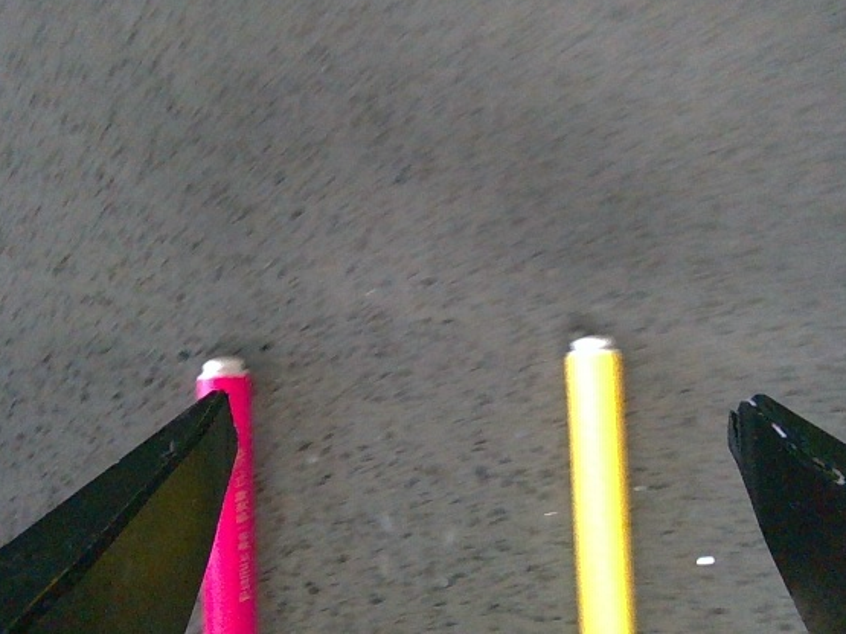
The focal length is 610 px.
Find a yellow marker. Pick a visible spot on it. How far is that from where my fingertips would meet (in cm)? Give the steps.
Where the fingertips would meet: at (470, 411), depth ≈ 10.0 cm
Yellow marker: at (593, 363), depth ≈ 19.6 cm
Forward = object depth - fingertip depth = 19.6 - 10.0 = 9.6 cm
Right of the fingertips ≈ 4.7 cm
Down from the fingertips ≈ 0.6 cm
Distance = √(forward² + right² + down²) = √(9.6² + 4.7² + 0.6²) = 10.7 cm
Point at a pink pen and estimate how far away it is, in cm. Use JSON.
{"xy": [230, 573], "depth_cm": 18.1}
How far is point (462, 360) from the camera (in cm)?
20.6
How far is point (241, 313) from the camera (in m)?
0.21
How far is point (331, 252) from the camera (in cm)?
21.2
